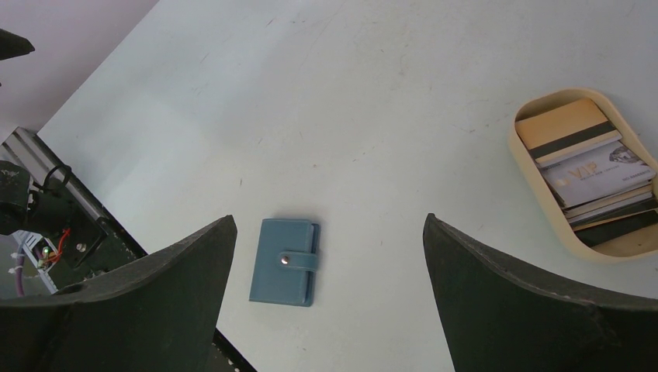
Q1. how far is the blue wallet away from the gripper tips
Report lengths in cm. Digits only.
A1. 27.3

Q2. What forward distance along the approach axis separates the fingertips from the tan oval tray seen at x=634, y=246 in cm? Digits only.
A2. 7.9

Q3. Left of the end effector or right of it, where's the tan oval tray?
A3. right

